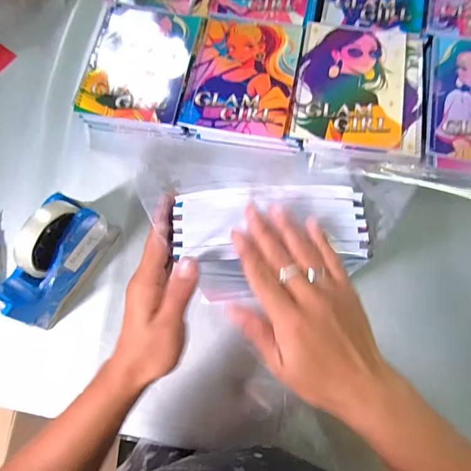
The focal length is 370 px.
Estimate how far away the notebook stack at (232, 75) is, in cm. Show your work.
Edge pixels: (239, 19), (239, 142)
Real size ≈ 18.3 cm
Size in pixels = 142 − 19 = 123 px
Depth = focal length × real size ÷ size in pixels = 370 × 18.3 ÷ 123 = 55.0 cm
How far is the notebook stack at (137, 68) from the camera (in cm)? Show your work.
Edge pixels: (146, 6), (128, 129)
Real size ≈ 19.1 cm
Size in pixels = √((146 − 128)² + (129 − 6)²) = 124 px
Depth = focal length × real size ÷ size in pixels = 370 × 19.1 ÷ 124 = 57.0 cm
